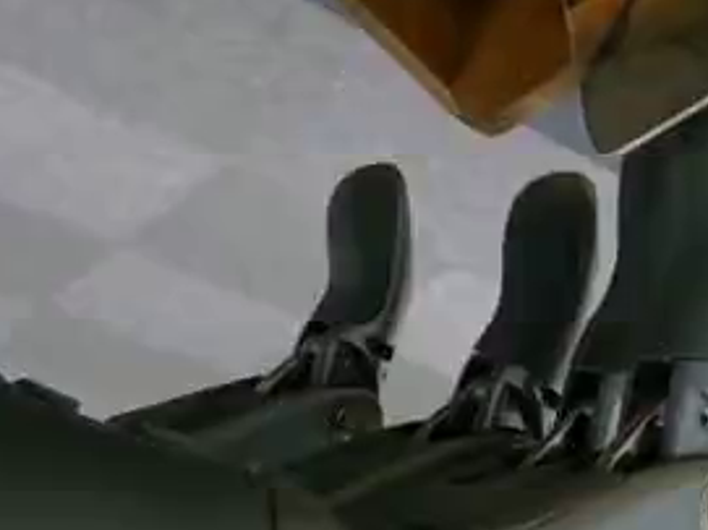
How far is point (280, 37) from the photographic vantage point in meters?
1.630

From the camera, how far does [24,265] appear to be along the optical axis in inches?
96.70

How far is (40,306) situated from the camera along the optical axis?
2634 millimetres

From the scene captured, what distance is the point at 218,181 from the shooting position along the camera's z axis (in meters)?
2.018

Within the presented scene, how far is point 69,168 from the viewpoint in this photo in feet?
6.740

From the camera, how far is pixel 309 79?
66.94 inches

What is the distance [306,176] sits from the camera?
1943mm

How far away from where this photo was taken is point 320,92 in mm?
1722

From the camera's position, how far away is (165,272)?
7.811 ft
